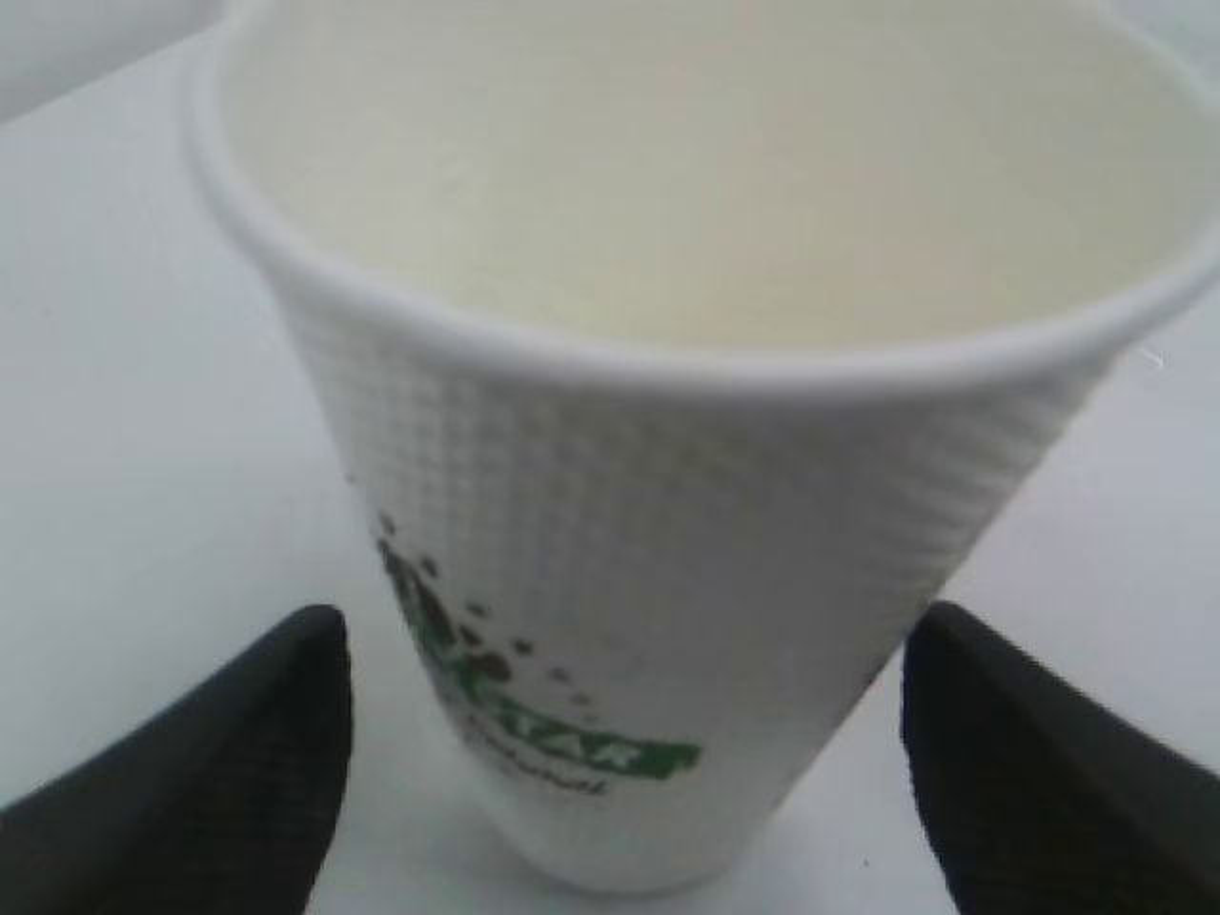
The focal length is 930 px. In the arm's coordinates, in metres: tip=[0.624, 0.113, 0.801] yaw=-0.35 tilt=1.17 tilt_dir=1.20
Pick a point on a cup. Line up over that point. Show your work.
Cup: at (706, 460)
Spot straight below the gripper: (611, 819)
Offset right in the image ≈ 0.002 m
Offset up in the image ≈ -0.017 m, ignoring height (the point only appears above the landing spot because of the viewpoint)
Image right, in the arm's axes = (cos(yaw), sin(yaw)) = (cos(-0.35), sin(-0.35)) = (0.939, -0.343)
Image up, in the arm's axes = (-sin(yaw), cos(yaw)) = (0.343, 0.939)
Move = offset right × image right + offset up × image up = 0.002 × (0.939, -0.343) + (-0.017) × (0.343, 0.939) = (-0.004, -0.017) m
Target = tip + move = (0.624, 0.113) + (-0.004, -0.017) = (0.620, 0.096) m
Distance to move = √((-0.004)² + (-0.017)²) = 0.017 m
Lined up already (within 0.02 m)? 0.017 < 0.02, so yes
